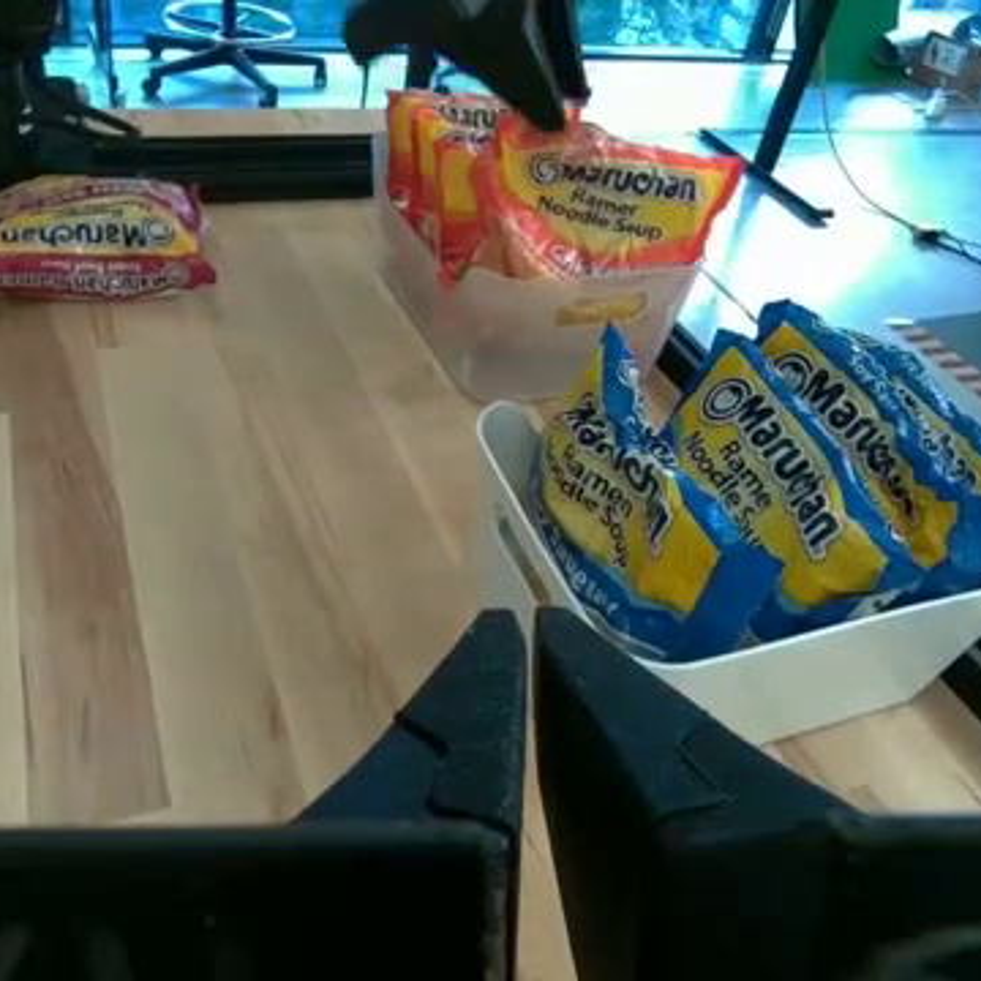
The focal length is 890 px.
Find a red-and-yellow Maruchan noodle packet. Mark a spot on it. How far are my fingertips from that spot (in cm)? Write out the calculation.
Where the fingertips would meet: pixel (536, 642), depth ≈ 10.9 cm
Red-and-yellow Maruchan noodle packet: pixel (600, 203), depth ≈ 45.4 cm
Forward = object depth - fingertip depth = 45.4 - 10.9 = 34.5 cm
Right of the fingertips ≈ 6.7 cm
Down from the fingertips ≈ -16.7 cm
Total distance = sqrt(forward^2 + right^2 + down^2) = sqrt(34.5^2 + 6.7^2 + (-16.7)^2) = 38.9 cm
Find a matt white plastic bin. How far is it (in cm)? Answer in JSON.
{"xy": [805, 682], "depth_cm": 30.7}
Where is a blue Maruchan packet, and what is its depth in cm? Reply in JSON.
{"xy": [666, 573], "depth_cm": 27.5}
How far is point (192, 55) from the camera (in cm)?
306.7
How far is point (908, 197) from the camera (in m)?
3.203
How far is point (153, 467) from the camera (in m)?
0.417
